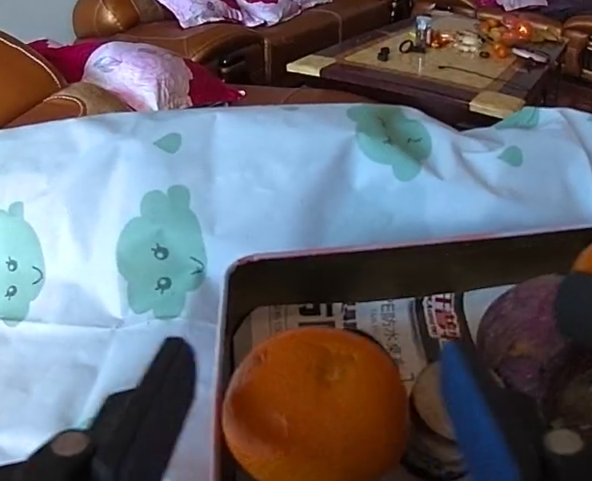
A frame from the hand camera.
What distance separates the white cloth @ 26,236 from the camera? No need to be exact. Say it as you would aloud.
Nine inches.

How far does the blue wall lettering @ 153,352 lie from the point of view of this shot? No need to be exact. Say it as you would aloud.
Not in this picture.

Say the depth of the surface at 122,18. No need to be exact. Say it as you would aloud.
Eighty-two inches.

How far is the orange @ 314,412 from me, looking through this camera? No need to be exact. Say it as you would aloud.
Four inches.

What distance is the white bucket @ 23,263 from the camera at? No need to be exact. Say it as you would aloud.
Not found.

